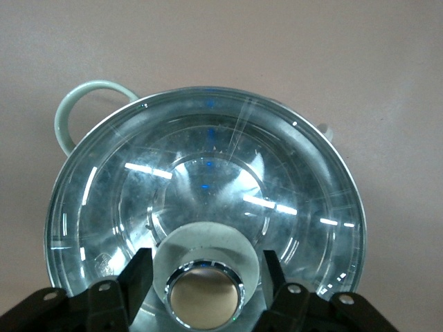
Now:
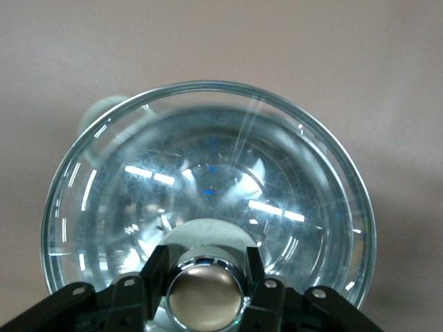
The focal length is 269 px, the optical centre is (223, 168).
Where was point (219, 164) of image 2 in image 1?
[215, 159]
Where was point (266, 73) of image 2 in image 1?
[267, 61]
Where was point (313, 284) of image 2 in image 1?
[319, 288]
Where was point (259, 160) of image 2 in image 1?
[257, 153]
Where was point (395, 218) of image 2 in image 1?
[403, 215]
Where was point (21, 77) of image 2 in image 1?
out of view
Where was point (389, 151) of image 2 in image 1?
[398, 144]
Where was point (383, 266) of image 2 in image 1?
[390, 265]
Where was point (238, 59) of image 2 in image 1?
[237, 45]
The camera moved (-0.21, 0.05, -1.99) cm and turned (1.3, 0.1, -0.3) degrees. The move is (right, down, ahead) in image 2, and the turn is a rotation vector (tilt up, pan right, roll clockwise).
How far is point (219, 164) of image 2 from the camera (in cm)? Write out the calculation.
In image 1: (215, 159)
Lens distortion: small
Corrected for the turn = (215, 159) rotated by (-1.3, -0.1, 0.3) degrees = (215, 165)
Disparity in x = 215 - 219 = -4 px, too small to triangulate
Depth ≈ 29.7 cm
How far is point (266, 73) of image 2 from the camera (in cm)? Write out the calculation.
In image 1: (267, 61)
Lens distortion: small
Corrected for the turn = (267, 61) rotated by (-1.3, -0.1, 0.3) degrees = (267, 68)
Disparity in y = 68 - 73 = -5 px, too small to triangulate
Depth ≈ 33.9 cm
